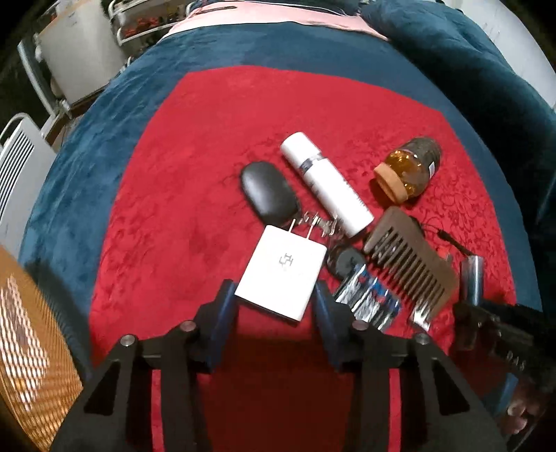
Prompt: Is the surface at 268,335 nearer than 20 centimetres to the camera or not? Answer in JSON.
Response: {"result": true}

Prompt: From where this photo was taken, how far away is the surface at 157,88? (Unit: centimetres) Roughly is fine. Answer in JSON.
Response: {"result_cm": 20}

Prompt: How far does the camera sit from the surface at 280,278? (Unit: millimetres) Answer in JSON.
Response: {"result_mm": 114}

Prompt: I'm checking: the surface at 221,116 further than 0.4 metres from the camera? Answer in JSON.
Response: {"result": false}

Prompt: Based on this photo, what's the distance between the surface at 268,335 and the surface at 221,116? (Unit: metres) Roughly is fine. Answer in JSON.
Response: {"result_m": 0.19}

